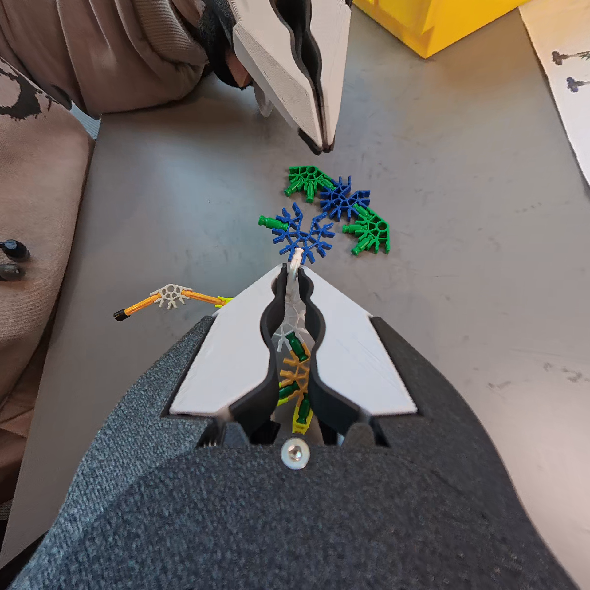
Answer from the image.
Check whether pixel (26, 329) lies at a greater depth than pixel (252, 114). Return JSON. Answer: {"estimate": false}
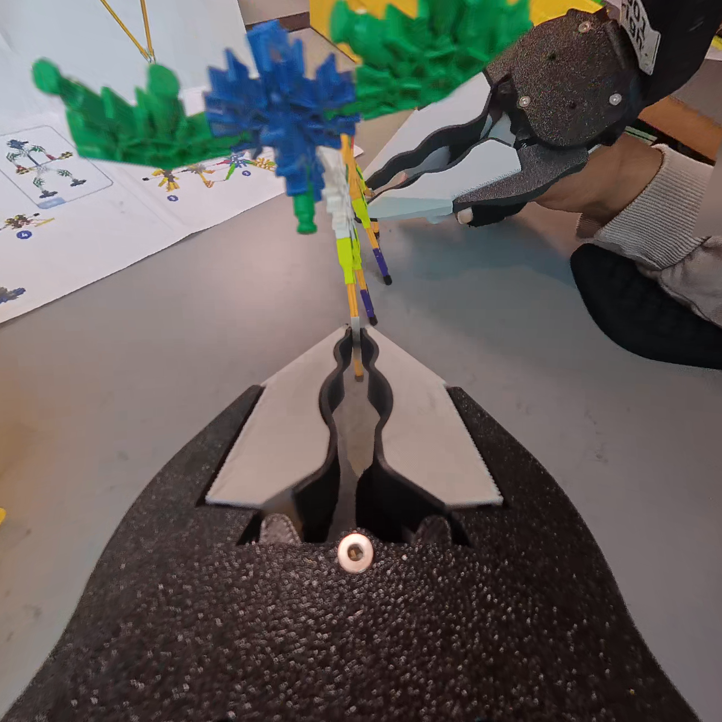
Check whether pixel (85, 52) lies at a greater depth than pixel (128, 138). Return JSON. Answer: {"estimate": true}
